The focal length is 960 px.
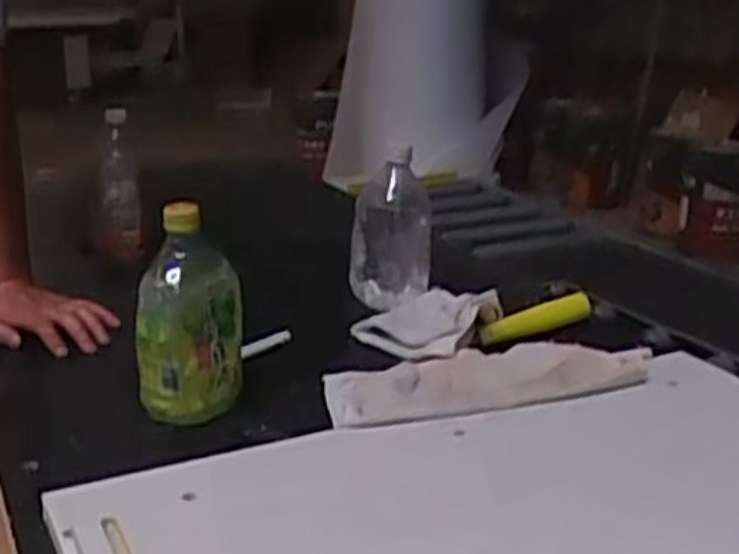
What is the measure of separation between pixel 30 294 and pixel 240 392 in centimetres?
28.3

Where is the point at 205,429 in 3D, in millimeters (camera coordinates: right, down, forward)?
(-148, 138, 863)

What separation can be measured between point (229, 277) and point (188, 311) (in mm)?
63

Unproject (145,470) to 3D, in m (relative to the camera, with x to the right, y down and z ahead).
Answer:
(-0.169, 0.147, 0.722)

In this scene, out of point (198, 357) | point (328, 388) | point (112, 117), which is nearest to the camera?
point (198, 357)

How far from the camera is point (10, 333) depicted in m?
1.007

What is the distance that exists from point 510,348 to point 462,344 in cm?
5.7

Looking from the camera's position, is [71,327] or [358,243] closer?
[71,327]

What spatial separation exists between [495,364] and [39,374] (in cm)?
45.6

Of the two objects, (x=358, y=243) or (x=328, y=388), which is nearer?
(x=328, y=388)

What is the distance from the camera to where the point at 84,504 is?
702 millimetres

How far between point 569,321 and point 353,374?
280mm

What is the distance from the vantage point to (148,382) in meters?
0.822

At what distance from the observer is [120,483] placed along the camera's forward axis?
71.3 centimetres

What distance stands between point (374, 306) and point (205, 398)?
38.8cm

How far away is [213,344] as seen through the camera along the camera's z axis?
0.837 meters

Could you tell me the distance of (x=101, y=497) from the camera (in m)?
0.705

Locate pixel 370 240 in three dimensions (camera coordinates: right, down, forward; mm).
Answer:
(1, -43, 1148)

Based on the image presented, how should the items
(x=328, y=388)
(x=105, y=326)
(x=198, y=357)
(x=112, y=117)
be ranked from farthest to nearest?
(x=112, y=117), (x=105, y=326), (x=328, y=388), (x=198, y=357)

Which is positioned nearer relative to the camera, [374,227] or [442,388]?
[442,388]

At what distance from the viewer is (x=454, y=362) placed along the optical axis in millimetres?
967

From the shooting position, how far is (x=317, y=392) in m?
0.950

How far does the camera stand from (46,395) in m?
0.930
